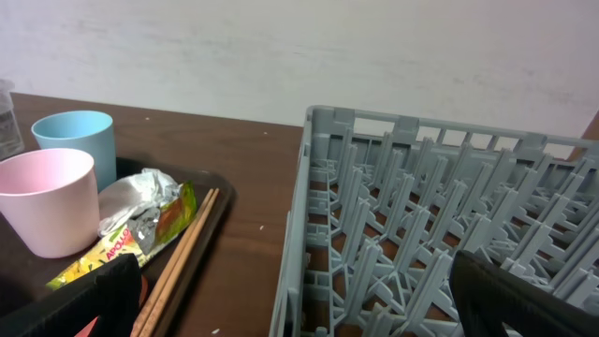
The horizontal offset in the image from the tool tip to the pink cup is 19.1 centimetres left.
The forward offset of the pink cup from the gripper's fingertips along the gripper's pointing direction is 13.8 centimetres.
